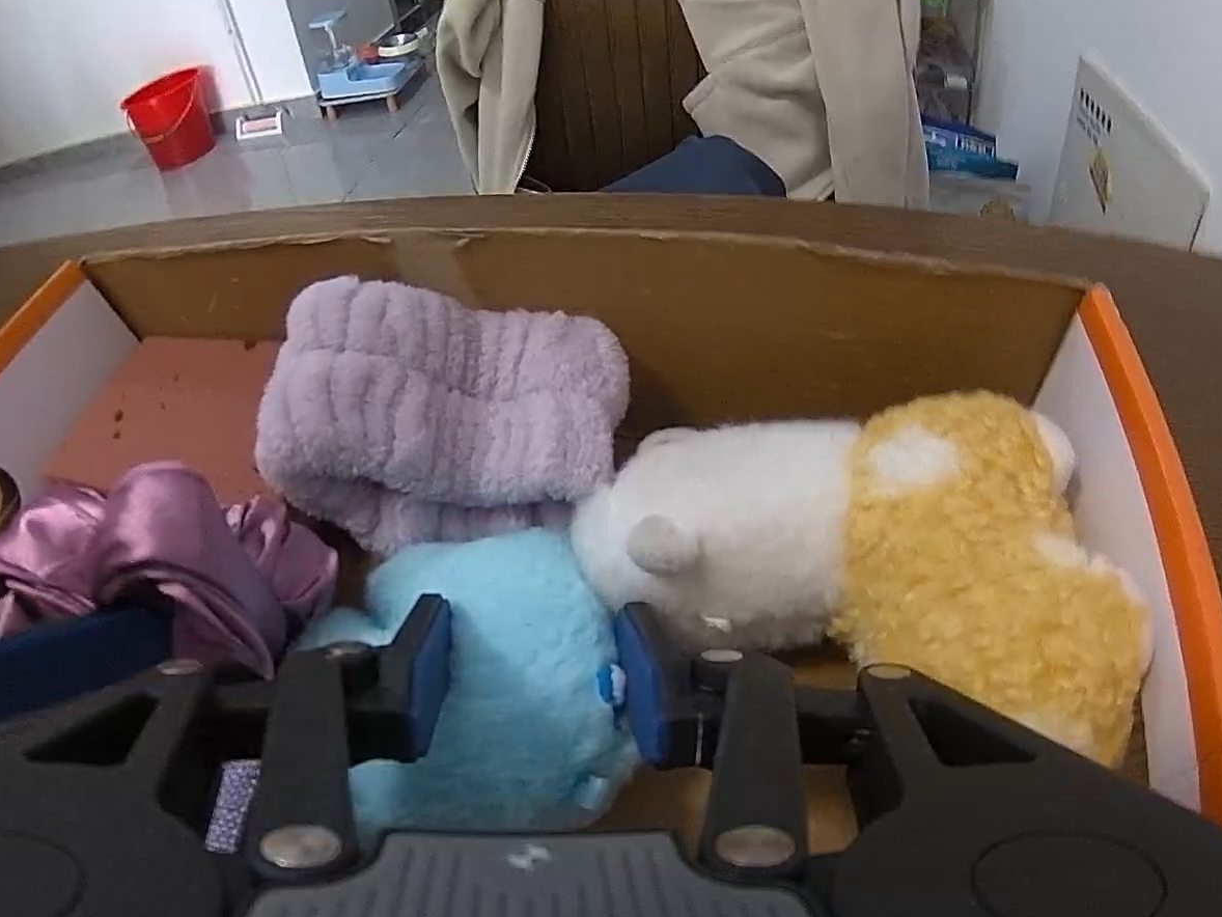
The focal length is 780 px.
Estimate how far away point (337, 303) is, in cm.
18.7
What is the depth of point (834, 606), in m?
0.140
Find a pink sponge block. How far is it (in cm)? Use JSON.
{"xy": [179, 398], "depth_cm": 22.8}
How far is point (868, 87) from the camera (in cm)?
63.2
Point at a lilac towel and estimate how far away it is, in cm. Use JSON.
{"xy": [411, 417], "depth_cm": 18.1}
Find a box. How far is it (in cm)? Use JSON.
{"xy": [727, 324], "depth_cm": 19.1}
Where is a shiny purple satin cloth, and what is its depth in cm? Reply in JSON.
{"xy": [244, 577], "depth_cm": 14.7}
